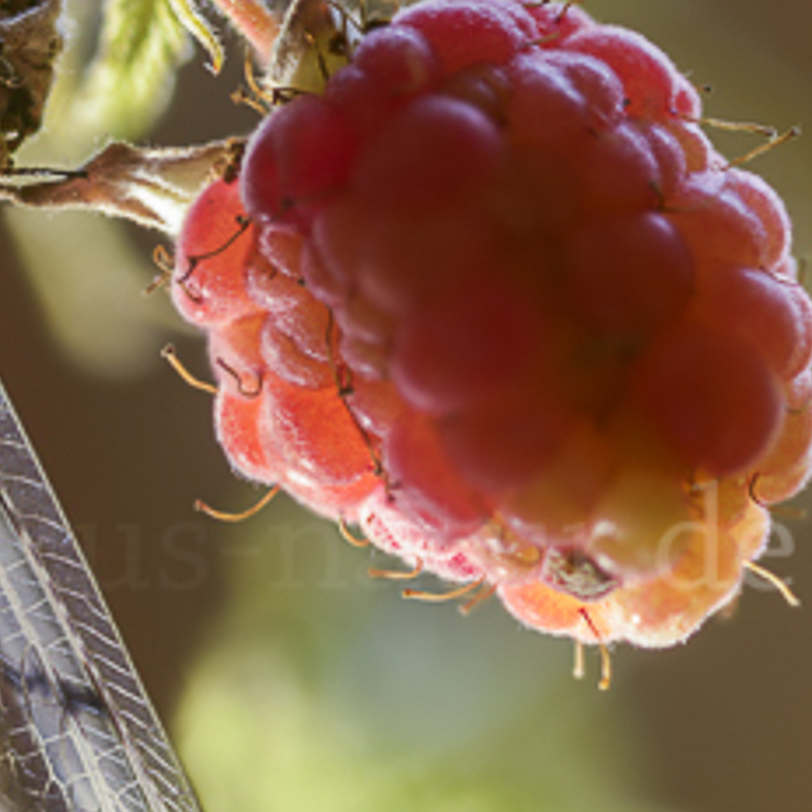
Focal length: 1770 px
| viewer distance to the red raspberry | 0.04 m. |
| the point at (x=358, y=166) depth | 0.04 m. |
| lens-to-point at (x=635, y=505) distance | 0.04 m. |
